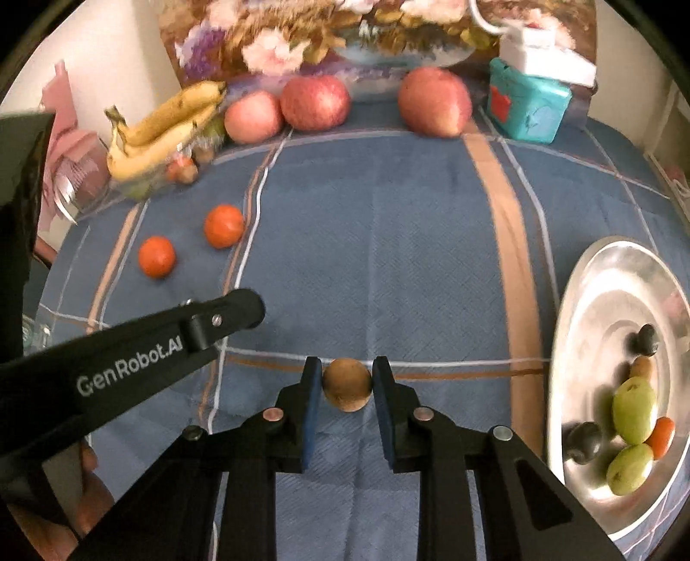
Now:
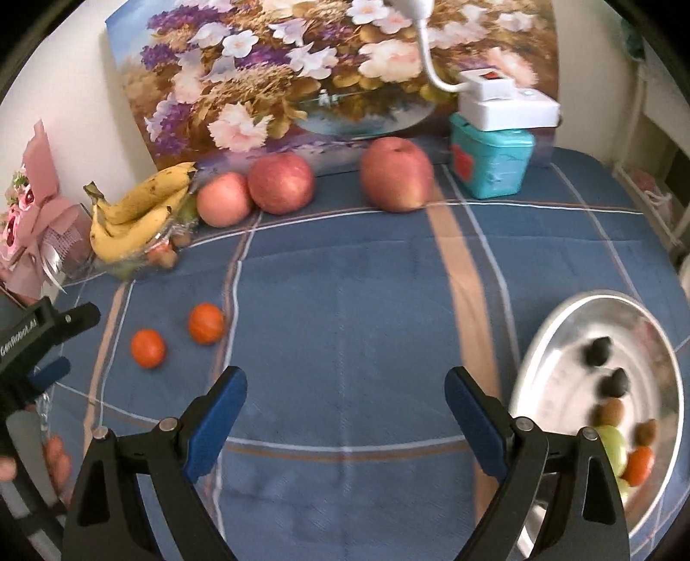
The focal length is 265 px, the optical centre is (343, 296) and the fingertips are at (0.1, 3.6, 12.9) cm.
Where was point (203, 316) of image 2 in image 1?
[222, 216]
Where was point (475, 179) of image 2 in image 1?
[512, 121]
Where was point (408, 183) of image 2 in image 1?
[447, 107]
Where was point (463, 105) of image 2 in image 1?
[503, 49]
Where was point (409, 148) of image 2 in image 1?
[449, 78]
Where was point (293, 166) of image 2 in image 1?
[329, 84]
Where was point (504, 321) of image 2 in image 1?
[543, 247]
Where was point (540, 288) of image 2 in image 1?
[577, 227]
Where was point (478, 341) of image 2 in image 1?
[518, 260]
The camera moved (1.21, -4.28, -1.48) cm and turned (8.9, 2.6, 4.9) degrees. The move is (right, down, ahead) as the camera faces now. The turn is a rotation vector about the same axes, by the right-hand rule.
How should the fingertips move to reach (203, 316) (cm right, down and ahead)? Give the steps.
In image 1: (222, 216)
Lens distortion: too large to triangulate
Depth by eye ≈ 20.5 cm
Right of the camera ≈ -12.1 cm
Down from the camera ≈ 1.8 cm
Offset = (right, down, depth) - fingertips = (-12.1, 1.8, 20.5) - (0.1, 3.6, 12.9) = (-12.2, -1.8, 7.6) cm
Would the fingertips close on that exact spot? no
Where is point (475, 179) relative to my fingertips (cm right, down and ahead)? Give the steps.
In image 1: (512, 121)
Lens distortion: too large to triangulate
Depth by eye ≈ 24.1 cm
Right of the camera ≈ 14.3 cm
Down from the camera ≈ -12.6 cm
Offset = (right, down, depth) - fingertips = (14.3, -12.6, 24.1) - (0.1, 3.6, 12.9) = (14.2, -16.2, 11.2) cm
Would the fingertips close on that exact spot? no
